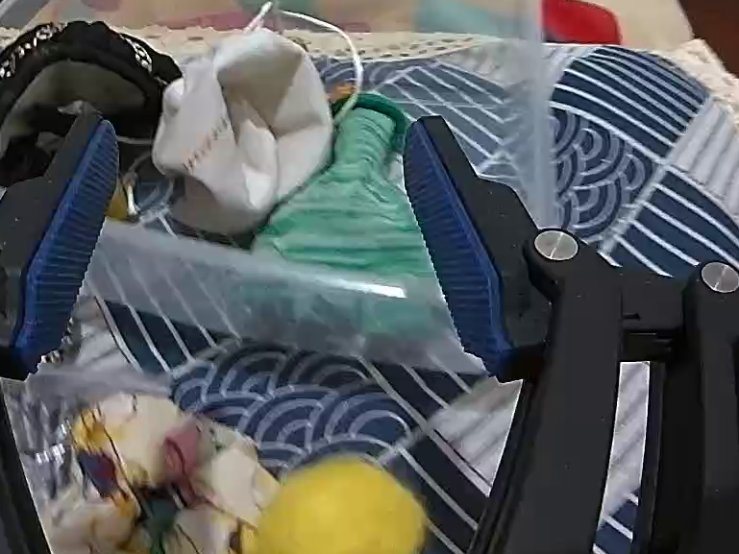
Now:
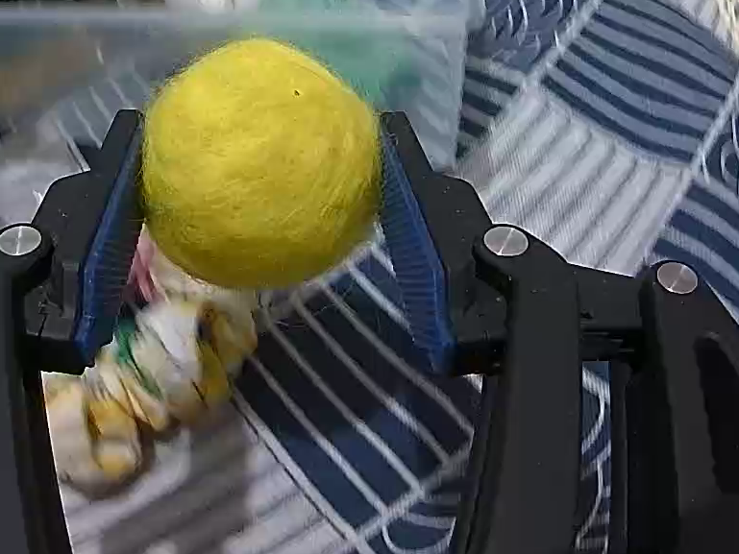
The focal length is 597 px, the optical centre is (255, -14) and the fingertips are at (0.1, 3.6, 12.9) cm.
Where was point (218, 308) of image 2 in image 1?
[248, 524]
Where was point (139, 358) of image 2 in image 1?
out of view
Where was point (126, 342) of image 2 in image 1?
[159, 537]
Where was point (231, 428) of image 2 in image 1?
out of view
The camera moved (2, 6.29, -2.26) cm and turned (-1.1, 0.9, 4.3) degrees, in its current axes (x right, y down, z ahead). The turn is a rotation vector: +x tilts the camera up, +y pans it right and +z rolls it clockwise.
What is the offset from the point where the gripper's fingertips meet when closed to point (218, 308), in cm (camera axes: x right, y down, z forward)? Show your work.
In image 1: (248, 524)
Lens distortion: too large to triangulate
Depth ≈ 14.6 cm
Right of the camera ≈ -1.0 cm
Down from the camera ≈ 8.8 cm
Offset = (right, down, depth) - fingertips = (-1.0, 8.8, 14.6) - (0.1, 3.6, 12.9) = (-1.1, 5.2, 1.7) cm
Between the fingers? no
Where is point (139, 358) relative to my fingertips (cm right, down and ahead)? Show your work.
In image 1: out of view, so can't triangulate
Depth ≈ 13.5 cm
Right of the camera ≈ -3.1 cm
Down from the camera ≈ 10.0 cm
Offset = (right, down, depth) - fingertips = (-3.1, 10.0, 13.5) - (0.1, 3.6, 12.9) = (-3.2, 6.4, 0.6) cm
Between the fingers? no
